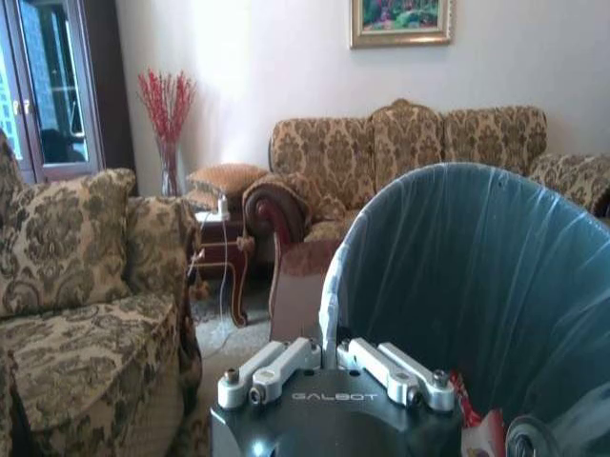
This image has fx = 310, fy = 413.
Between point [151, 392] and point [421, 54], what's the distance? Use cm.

255.1 cm

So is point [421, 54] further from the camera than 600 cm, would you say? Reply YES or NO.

NO

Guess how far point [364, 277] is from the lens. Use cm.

26.6 cm

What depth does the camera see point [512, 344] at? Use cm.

28.3 cm

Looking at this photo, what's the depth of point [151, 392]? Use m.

0.885 m

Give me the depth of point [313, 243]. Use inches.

51.4 in

